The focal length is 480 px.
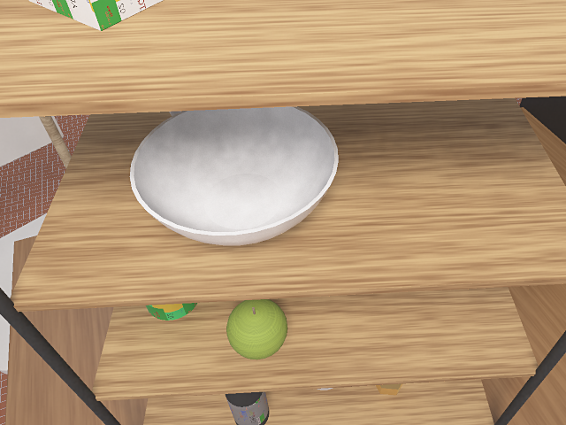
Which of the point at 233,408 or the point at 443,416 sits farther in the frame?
the point at 443,416

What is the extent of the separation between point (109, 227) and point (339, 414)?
16.05 inches

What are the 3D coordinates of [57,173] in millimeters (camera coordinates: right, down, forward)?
(-1032, -178, 2292)

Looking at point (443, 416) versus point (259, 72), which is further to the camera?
point (443, 416)

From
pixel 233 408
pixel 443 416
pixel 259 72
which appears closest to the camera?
pixel 259 72

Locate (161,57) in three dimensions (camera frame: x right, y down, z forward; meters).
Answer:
(-0.065, -0.083, 0.265)

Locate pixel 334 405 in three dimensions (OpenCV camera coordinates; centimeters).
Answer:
(7.1, 26.2, 65.3)

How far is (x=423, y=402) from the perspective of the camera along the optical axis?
0.646 meters

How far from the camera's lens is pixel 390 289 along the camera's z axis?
1.195 feet

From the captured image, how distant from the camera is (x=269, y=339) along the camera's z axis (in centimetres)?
48.2

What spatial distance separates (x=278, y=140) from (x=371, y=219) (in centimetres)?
11.6

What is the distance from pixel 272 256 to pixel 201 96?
7.09 inches

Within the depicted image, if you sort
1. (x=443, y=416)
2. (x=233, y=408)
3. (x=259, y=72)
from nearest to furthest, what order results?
(x=259, y=72) < (x=233, y=408) < (x=443, y=416)

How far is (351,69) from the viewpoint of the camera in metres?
0.249

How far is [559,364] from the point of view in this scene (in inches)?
26.53

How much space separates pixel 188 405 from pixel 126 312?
0.608ft

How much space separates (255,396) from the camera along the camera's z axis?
1.861ft

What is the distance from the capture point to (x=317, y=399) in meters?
0.660

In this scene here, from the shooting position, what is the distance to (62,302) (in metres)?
0.374

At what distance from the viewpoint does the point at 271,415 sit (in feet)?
2.132

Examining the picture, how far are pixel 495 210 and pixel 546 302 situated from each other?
434mm

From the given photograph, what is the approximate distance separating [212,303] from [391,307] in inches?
8.19
